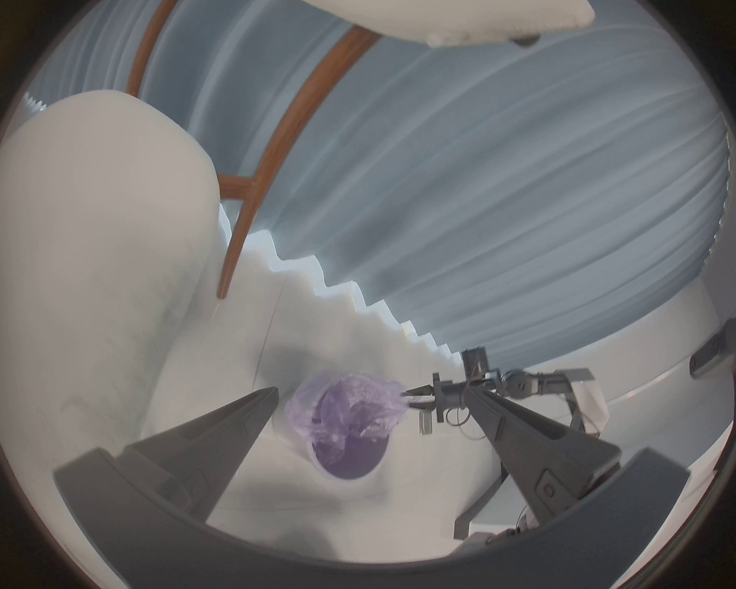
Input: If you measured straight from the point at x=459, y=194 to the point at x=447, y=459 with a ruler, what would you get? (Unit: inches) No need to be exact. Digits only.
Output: 50
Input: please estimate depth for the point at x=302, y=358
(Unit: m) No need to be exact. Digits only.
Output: 0.59
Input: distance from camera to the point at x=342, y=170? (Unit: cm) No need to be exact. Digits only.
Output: 42
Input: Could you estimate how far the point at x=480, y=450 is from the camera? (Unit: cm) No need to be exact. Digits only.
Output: 117
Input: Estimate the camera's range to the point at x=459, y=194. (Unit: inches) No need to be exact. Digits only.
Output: 17
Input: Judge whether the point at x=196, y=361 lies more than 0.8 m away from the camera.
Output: no
